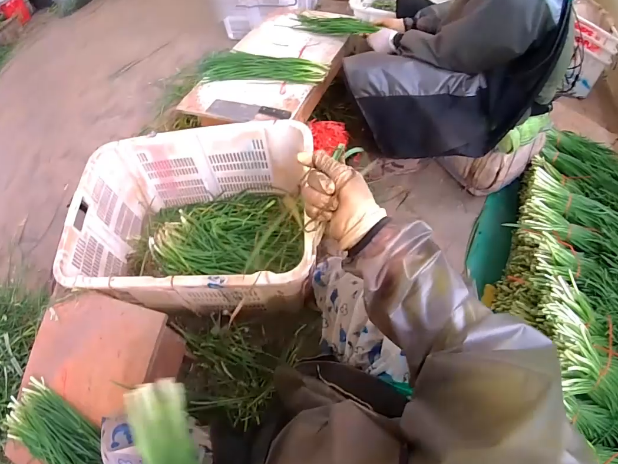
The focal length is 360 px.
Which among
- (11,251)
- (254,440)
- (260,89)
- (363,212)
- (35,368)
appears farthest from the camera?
(11,251)

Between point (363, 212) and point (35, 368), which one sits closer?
point (363, 212)

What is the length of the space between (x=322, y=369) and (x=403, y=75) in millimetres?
750

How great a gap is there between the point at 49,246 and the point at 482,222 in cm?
170.7

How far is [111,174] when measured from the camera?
1081 millimetres

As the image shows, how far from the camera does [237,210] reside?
1167 millimetres

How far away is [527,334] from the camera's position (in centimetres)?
33.1

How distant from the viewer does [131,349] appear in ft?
2.292

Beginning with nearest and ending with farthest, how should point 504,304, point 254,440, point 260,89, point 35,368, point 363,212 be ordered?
point 363,212 → point 254,440 → point 35,368 → point 504,304 → point 260,89

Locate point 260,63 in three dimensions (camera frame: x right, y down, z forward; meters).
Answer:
(-0.153, -0.579, 1.135)

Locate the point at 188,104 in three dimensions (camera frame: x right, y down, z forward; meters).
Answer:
(-0.400, -0.443, 1.129)

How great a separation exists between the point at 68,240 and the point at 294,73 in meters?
0.851

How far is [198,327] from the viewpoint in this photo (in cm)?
101.9

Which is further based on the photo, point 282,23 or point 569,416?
point 282,23

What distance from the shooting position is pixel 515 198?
1.236 meters

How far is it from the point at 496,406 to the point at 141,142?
107.0cm

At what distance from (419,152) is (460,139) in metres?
0.140

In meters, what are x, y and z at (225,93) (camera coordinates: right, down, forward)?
(-0.265, -0.463, 1.117)

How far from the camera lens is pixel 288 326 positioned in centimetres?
106.4

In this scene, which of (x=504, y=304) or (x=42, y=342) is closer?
(x=42, y=342)

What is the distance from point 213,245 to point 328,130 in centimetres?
49.0

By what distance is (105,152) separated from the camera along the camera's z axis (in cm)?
101.2

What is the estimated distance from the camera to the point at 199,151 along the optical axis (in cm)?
105.0
